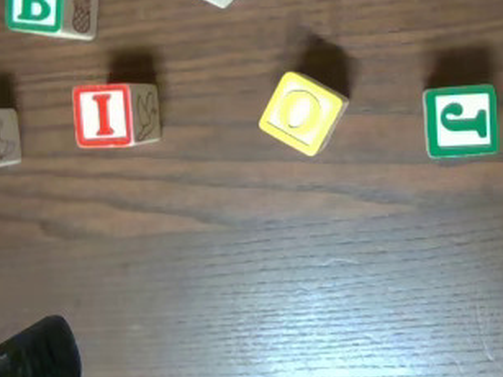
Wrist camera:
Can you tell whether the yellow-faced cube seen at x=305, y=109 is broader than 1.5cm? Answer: yes
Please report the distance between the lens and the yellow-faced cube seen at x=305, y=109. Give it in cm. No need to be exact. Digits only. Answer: 24
